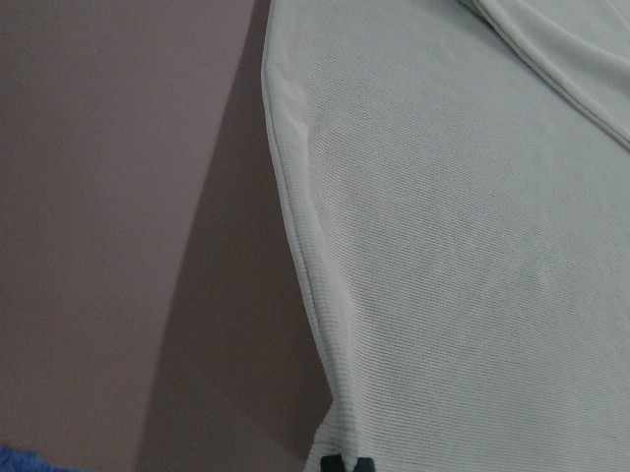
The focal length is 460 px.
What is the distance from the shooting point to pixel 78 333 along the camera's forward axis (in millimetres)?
217

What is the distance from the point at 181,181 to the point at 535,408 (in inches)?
10.69

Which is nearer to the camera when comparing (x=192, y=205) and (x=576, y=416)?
(x=192, y=205)

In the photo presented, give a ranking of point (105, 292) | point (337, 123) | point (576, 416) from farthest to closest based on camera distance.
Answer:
point (576, 416) → point (337, 123) → point (105, 292)

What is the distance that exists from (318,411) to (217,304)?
81 millimetres

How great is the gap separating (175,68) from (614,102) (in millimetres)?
377

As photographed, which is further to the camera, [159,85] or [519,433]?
[519,433]

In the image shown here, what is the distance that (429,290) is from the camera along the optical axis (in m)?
0.29

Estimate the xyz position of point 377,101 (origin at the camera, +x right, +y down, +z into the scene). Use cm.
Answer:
(4.2, -9.2, 30.9)

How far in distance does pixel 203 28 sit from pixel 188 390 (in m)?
0.21

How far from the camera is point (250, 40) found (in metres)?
0.28

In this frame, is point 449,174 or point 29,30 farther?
point 449,174

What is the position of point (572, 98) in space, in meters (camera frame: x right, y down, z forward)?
(0.217, -0.118, 0.385)

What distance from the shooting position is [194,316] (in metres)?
0.24

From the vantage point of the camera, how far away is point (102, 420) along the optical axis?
21.3 cm

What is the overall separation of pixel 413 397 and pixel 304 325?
81 millimetres

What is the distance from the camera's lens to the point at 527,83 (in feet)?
1.21

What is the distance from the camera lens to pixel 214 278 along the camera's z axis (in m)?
0.24

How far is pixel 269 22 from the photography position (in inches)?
11.33

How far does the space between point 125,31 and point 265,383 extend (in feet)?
0.69

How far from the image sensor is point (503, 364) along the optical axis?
1.001ft

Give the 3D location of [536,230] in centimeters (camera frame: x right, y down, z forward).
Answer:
(16.5, -0.6, 34.2)

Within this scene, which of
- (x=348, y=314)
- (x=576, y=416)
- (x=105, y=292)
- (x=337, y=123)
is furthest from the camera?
(x=576, y=416)
